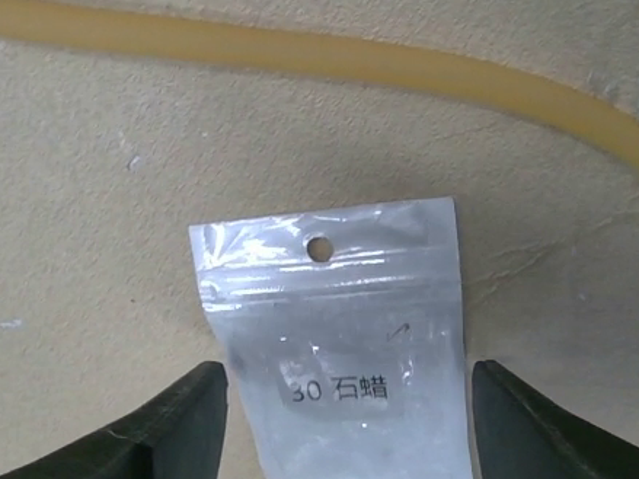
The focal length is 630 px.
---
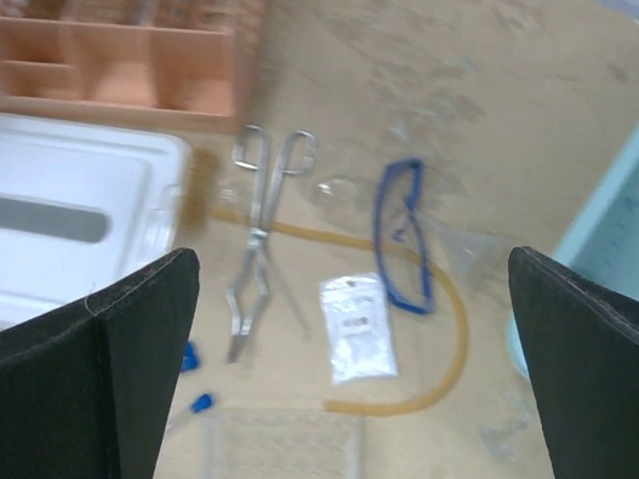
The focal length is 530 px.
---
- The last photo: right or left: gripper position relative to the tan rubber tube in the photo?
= left
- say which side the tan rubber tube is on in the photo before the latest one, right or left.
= left
